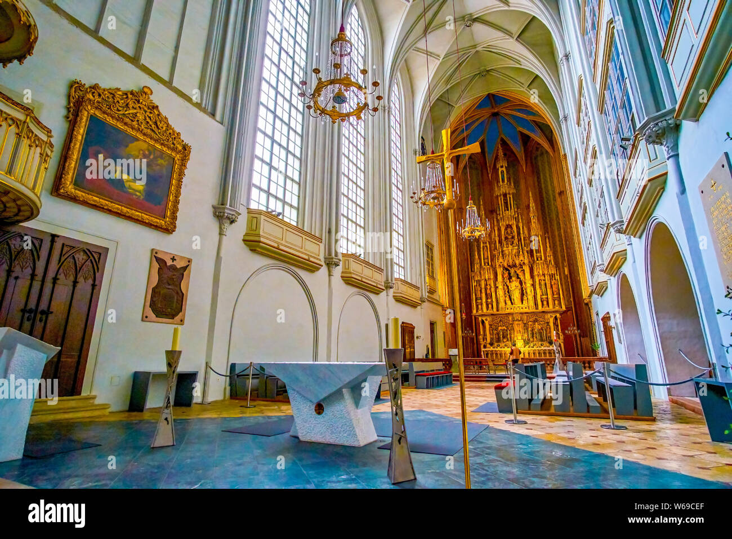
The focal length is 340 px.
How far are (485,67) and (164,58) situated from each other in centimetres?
1828

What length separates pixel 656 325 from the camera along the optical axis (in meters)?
6.42

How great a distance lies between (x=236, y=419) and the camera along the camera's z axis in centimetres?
491

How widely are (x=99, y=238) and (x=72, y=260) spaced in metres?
0.59

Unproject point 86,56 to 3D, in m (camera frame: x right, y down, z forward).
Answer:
(-5.02, -3.81, 6.16)

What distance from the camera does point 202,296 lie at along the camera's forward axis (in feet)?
24.6

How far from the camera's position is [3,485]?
220 centimetres

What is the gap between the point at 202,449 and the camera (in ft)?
10.6

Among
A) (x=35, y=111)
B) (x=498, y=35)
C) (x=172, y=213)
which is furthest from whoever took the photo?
(x=498, y=35)

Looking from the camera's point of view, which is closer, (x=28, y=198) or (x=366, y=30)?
(x=28, y=198)

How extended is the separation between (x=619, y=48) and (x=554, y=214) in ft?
64.9

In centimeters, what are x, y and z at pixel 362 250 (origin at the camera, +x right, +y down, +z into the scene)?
(-15, -76, 1376)

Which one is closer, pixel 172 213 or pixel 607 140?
pixel 172 213

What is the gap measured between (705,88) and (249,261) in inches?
330

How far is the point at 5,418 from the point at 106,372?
3279 mm

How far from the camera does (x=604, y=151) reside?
8.66 meters

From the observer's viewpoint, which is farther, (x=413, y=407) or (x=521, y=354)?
(x=521, y=354)

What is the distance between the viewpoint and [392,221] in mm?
15828

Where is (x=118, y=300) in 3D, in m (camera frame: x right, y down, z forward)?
(-4.36, 0.55, 6.04)

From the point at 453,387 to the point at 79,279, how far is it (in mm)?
10442

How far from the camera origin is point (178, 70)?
7.75 metres

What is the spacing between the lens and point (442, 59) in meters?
17.9

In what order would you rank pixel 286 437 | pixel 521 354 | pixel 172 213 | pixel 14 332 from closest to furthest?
pixel 14 332 → pixel 286 437 → pixel 172 213 → pixel 521 354
